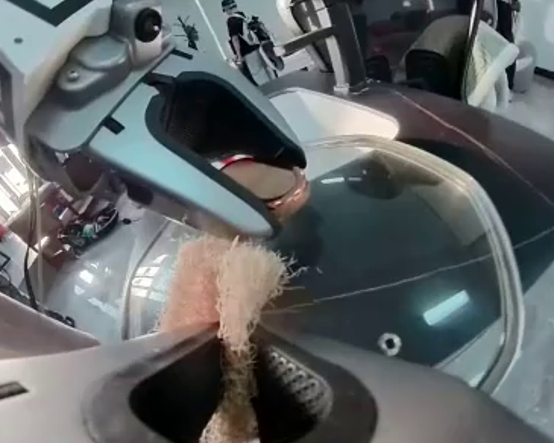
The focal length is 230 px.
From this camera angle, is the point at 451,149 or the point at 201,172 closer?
the point at 201,172

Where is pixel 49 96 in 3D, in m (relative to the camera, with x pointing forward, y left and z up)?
(0.062, 0.097, 0.054)

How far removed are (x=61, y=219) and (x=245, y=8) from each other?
13.208 feet

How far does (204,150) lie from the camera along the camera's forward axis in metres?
0.16

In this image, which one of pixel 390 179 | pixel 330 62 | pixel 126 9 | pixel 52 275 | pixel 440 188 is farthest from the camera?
pixel 52 275

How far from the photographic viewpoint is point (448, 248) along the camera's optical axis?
13.9cm

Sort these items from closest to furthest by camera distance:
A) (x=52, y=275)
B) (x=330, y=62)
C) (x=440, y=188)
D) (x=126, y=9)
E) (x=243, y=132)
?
(x=126, y=9) → (x=243, y=132) → (x=440, y=188) → (x=330, y=62) → (x=52, y=275)

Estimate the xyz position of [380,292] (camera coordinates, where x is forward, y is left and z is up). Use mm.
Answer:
(140, -66, -45)

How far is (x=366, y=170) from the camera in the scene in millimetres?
218

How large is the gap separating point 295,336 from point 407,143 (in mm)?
234

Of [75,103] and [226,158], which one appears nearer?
[75,103]

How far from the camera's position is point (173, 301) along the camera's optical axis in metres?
0.11

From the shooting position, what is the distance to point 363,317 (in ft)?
0.46

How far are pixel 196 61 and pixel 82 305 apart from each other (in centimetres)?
211.8

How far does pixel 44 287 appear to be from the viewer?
64.73 inches

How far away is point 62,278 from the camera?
5.573ft

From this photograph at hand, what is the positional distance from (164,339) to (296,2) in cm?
68.3

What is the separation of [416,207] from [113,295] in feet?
6.26

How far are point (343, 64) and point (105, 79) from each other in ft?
1.34

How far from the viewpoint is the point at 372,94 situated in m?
0.35

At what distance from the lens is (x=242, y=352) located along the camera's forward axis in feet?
0.29

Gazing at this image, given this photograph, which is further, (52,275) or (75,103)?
(52,275)

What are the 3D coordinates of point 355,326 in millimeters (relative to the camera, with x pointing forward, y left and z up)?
(137, -51, -66)
